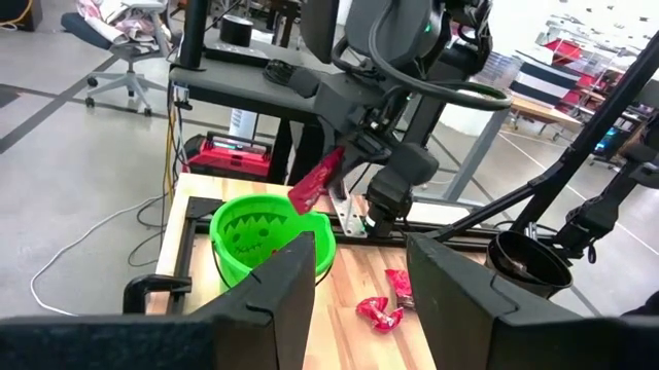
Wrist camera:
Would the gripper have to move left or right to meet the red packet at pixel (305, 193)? left
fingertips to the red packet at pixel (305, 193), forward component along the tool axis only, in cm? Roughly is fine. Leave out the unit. 25
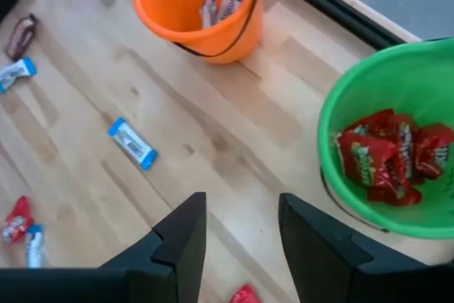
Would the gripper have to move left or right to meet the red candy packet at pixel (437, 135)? right
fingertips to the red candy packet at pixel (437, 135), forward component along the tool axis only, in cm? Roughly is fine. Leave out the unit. 19
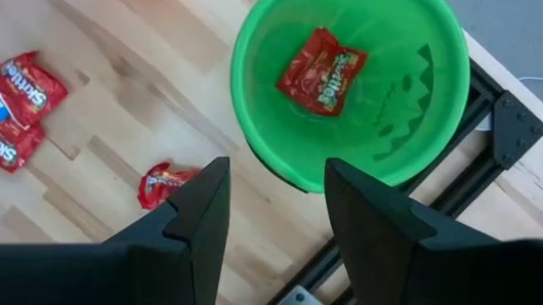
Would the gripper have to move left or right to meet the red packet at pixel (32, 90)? left
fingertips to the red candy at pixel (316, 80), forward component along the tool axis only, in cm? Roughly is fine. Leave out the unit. 25
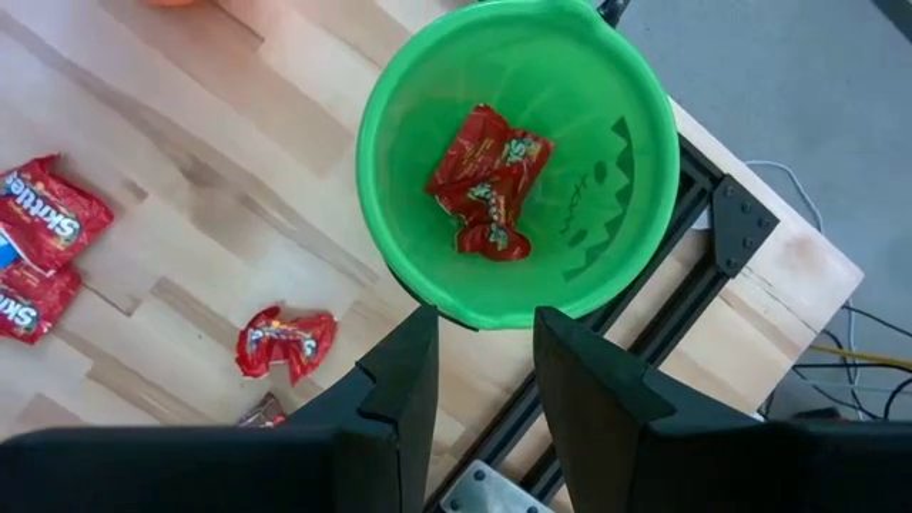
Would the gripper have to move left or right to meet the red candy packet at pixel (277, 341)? left
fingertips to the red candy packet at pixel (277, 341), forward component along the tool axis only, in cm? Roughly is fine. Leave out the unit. 20
